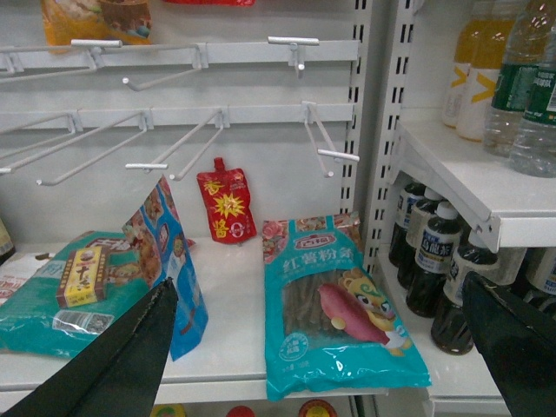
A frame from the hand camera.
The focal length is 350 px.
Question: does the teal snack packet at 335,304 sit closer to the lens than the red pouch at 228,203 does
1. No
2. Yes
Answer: 2

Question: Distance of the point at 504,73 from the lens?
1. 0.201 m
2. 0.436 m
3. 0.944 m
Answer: 2

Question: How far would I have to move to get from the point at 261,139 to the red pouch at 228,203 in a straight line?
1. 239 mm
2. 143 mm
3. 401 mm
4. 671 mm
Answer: 2

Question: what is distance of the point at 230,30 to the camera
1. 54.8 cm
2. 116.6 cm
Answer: 1

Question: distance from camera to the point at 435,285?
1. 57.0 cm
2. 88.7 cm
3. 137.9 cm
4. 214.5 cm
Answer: 1

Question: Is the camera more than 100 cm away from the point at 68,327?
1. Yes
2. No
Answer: 2

